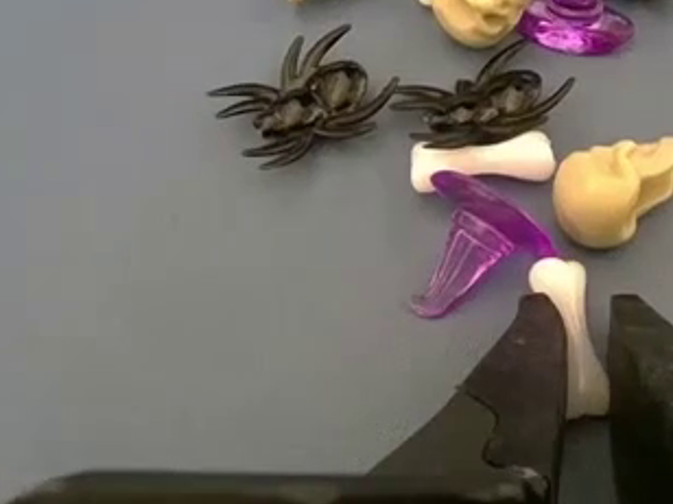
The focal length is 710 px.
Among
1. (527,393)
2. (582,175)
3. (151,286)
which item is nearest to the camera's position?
(527,393)

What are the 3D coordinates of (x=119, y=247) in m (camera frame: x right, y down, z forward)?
(-0.037, -0.001, 0.133)

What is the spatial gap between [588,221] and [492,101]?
3.3 centimetres

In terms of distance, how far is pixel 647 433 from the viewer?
0.07 m

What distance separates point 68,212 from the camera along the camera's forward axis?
0.455 ft

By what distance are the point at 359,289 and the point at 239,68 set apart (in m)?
0.06

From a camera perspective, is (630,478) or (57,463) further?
(57,463)

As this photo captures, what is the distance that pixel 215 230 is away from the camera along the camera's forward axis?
0.429 feet

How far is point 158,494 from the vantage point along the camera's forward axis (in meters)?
0.04

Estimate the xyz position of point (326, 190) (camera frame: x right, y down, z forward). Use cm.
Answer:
(-0.1, -1.1, 12.9)

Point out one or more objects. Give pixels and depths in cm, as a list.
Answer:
- white bone (571, 332): 8.8 cm

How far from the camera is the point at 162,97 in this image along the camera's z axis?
14.7cm

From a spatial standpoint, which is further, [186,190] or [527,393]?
[186,190]

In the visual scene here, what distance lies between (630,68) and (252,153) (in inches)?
2.89

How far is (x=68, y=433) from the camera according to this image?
120mm

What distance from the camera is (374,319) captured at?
0.384 ft

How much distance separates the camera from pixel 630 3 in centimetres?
13.3

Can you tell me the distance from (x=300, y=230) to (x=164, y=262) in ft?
0.08
